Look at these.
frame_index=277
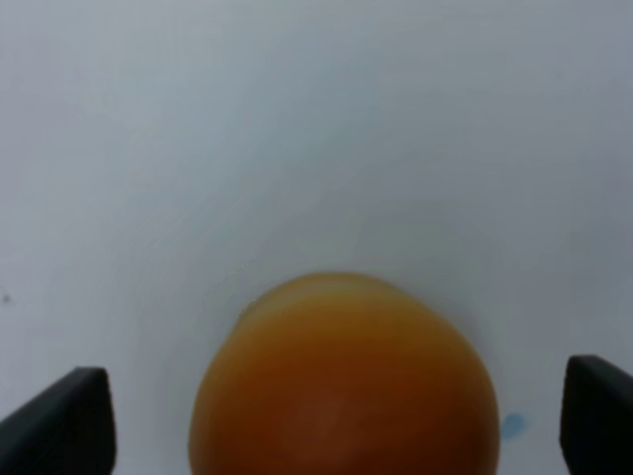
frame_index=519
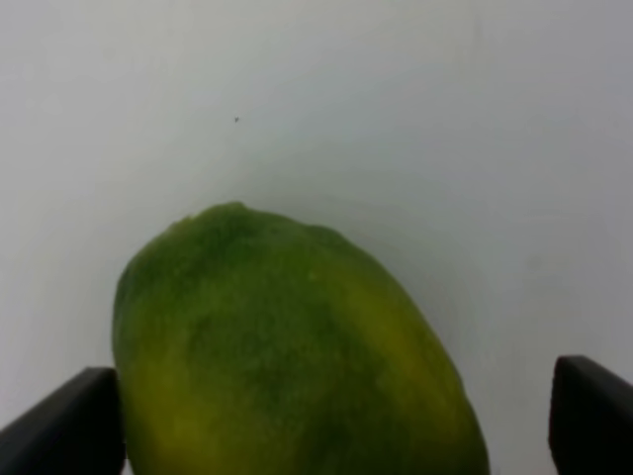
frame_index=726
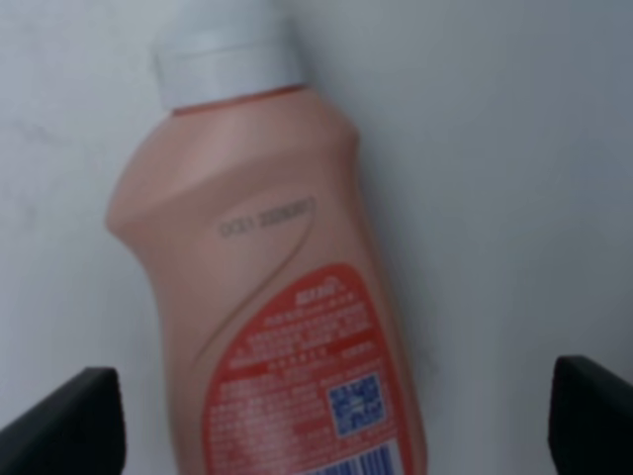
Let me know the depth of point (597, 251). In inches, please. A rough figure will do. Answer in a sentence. The z-distance from the camera to point (597, 251) is 6 in.
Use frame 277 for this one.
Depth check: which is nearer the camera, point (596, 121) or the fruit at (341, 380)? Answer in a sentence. For point (596, 121) versus the fruit at (341, 380), closer to the camera is the fruit at (341, 380).
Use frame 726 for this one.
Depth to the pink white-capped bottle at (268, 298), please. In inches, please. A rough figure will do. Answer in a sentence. The estimated depth of the pink white-capped bottle at (268, 298) from the camera is 4 in.
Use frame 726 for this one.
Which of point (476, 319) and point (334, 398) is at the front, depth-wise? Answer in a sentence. Of point (476, 319) and point (334, 398), the shallower in depth is point (334, 398).
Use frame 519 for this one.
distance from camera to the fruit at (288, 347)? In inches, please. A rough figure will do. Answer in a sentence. The fruit at (288, 347) has a depth from the camera of 4 in.
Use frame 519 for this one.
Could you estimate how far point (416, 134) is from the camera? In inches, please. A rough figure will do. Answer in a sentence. The depth of point (416, 134) is 6 in.
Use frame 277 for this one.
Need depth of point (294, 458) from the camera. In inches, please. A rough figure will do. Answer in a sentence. The z-distance from the camera to point (294, 458) is 4 in.
